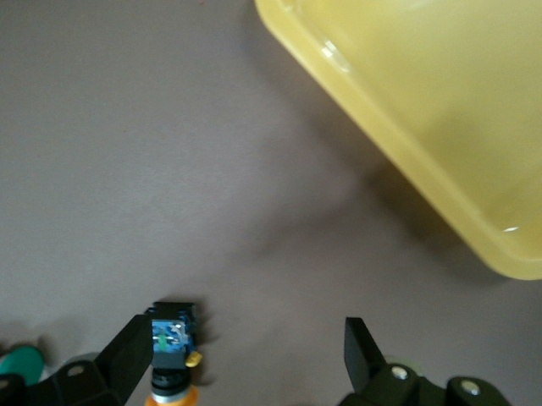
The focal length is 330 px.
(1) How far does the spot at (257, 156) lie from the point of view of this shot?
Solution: 0.229 m
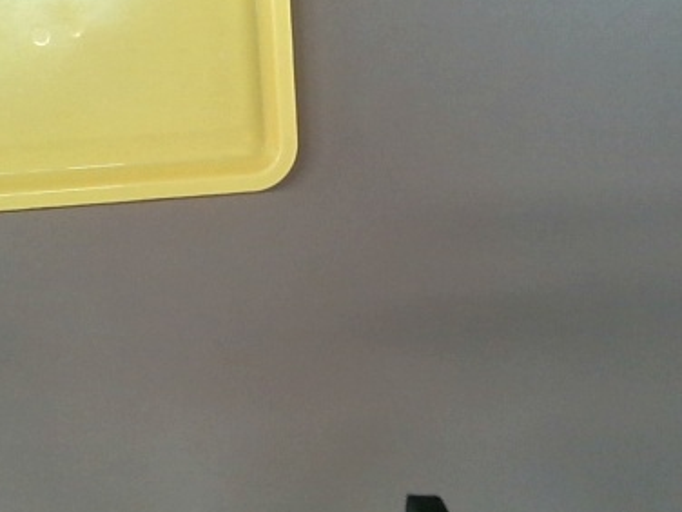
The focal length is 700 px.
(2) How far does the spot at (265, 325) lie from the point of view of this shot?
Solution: 0.620 m
